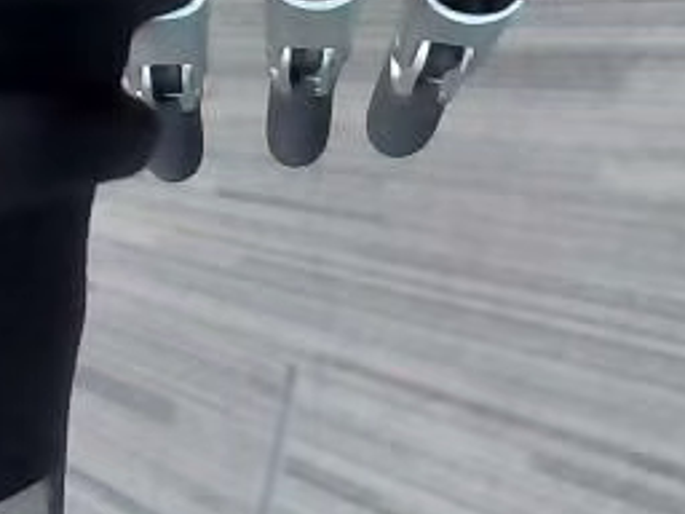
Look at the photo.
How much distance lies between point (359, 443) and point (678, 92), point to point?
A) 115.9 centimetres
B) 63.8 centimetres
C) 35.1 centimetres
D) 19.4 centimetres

C) 35.1 centimetres

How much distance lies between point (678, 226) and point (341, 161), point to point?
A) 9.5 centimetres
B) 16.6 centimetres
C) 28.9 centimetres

C) 28.9 centimetres

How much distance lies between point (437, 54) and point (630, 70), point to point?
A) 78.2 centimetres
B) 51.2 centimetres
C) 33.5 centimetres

B) 51.2 centimetres

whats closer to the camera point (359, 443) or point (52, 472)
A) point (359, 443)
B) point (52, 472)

B) point (52, 472)

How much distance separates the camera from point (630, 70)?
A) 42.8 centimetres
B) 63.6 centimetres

B) 63.6 centimetres

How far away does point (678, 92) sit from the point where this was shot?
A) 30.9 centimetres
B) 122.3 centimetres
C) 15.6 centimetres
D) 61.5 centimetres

D) 61.5 centimetres

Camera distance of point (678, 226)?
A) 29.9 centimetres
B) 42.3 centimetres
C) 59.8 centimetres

C) 59.8 centimetres

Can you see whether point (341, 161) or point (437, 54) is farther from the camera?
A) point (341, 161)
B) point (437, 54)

A) point (341, 161)

